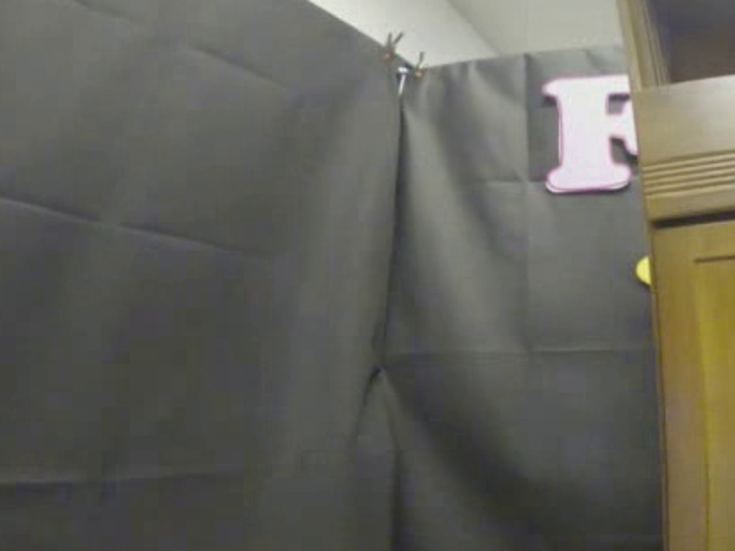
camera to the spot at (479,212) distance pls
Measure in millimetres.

1339 mm, roughly.

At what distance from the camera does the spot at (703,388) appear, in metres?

Its depth is about 0.413 m.

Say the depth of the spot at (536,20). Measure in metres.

Somewhere near 2.554 m.

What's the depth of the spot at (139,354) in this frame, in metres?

0.915 m from the camera.

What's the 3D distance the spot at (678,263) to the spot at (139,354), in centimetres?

It's about 83.1 cm.

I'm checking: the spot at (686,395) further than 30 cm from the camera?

yes

